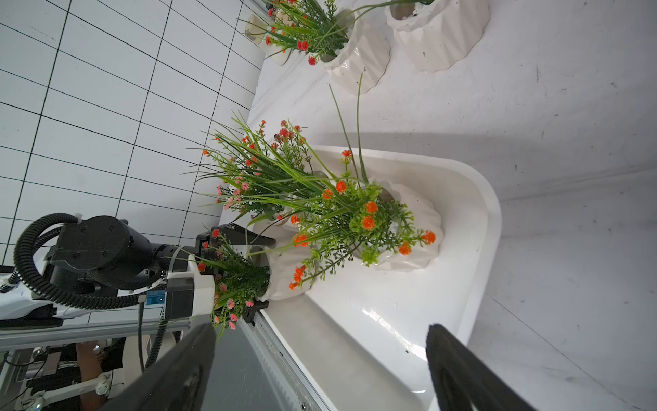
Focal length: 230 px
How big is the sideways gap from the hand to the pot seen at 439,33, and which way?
5.0 inches right or so.

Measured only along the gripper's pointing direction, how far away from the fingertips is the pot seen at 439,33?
The pot seen at 439,33 is 9.3 inches ahead.

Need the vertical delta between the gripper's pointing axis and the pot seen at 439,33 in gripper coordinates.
Nudge it 5.2 inches up.

